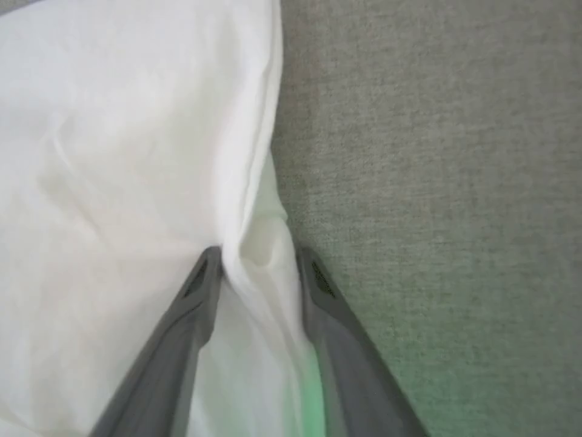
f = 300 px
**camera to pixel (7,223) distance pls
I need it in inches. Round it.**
Around 4 in

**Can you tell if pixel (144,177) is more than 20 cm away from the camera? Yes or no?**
No

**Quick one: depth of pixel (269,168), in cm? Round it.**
Around 10 cm

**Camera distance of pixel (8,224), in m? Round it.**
Around 0.11 m

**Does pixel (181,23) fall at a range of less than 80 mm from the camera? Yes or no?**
No

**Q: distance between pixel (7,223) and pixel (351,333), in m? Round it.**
Around 0.13 m

